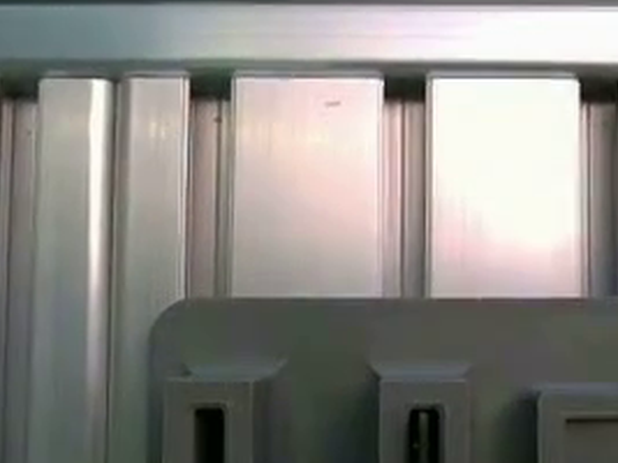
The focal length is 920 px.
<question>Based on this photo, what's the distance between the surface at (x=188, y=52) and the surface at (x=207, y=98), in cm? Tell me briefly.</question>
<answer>Around 1.0 centimeters, point to point.</answer>
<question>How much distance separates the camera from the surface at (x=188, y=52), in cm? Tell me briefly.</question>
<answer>It's about 18.9 centimeters away.</answer>
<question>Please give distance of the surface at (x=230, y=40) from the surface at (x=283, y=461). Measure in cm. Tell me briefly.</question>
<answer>About 8.4 centimeters.</answer>
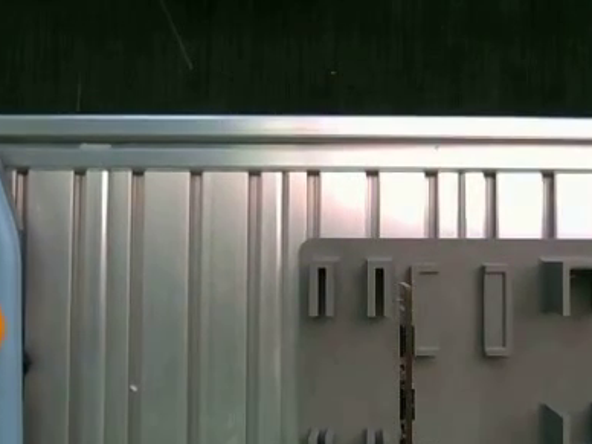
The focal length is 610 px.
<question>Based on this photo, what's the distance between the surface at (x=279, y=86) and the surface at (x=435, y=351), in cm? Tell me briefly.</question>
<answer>Around 92.7 centimeters, point to point.</answer>
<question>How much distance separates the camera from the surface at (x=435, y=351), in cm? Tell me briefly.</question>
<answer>It's about 37.6 centimeters away.</answer>
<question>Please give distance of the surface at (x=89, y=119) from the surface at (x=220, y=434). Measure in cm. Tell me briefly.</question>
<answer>About 22.9 centimeters.</answer>
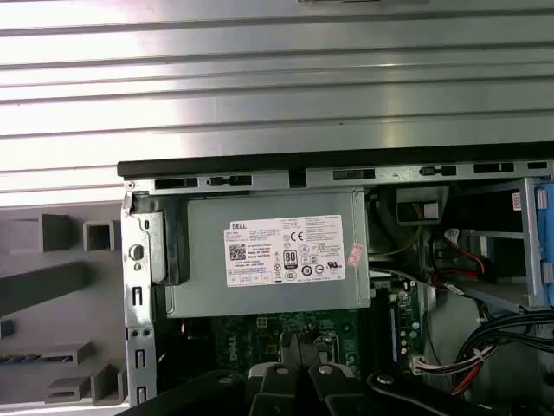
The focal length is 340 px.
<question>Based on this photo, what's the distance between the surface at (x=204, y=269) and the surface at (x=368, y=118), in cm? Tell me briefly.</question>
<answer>Around 26.7 centimeters, point to point.</answer>
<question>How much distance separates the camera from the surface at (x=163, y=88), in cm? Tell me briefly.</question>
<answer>It's about 38.3 centimeters away.</answer>
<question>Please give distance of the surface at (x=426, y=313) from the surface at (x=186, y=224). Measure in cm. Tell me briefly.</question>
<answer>About 28.7 centimeters.</answer>
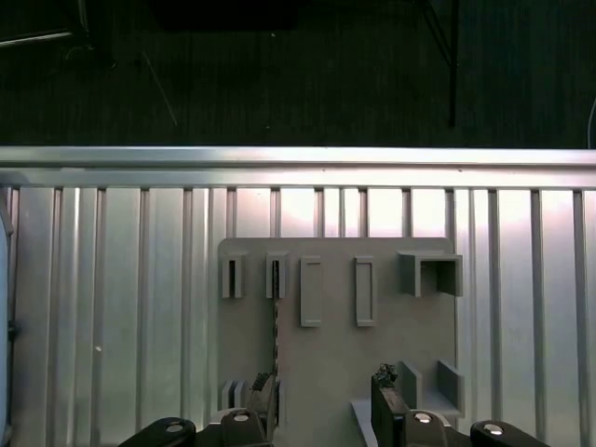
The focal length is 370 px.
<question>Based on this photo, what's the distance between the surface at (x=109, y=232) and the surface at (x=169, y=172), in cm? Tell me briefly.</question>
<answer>Around 7.7 centimeters, point to point.</answer>
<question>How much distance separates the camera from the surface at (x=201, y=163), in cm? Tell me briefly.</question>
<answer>It's about 33.5 centimeters away.</answer>
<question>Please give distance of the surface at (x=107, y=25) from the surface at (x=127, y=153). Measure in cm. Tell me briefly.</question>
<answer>About 108.3 centimeters.</answer>
